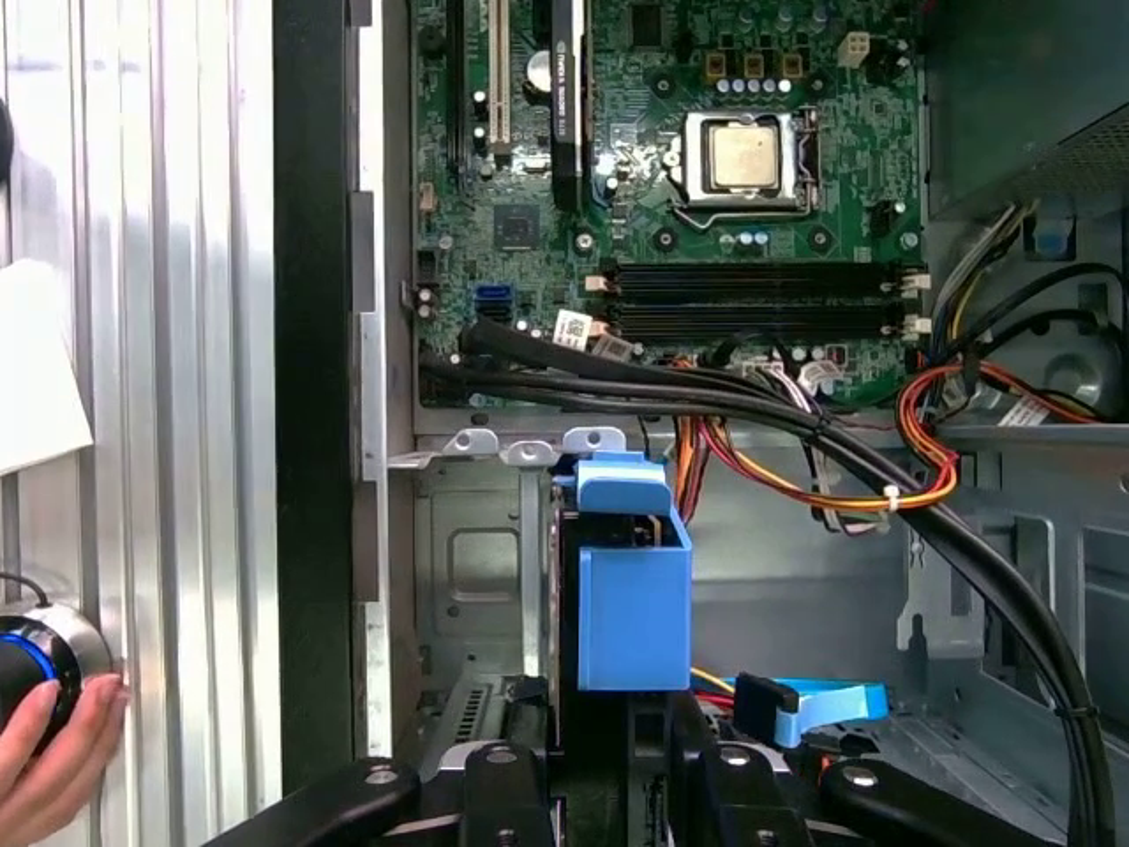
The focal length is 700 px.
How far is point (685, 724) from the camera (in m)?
0.121
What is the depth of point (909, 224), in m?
0.336
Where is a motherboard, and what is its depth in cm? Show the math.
Position in the image: (660, 180)
Edge pixels: (417, 202), (919, 202)
Apparent size = 919 − 417 = 502 px
Real size ≈ 24.2 cm
Depth = focal length × real size / apparent size = 700 × 24.2 / 502 = 33.7 cm
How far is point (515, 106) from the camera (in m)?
0.331
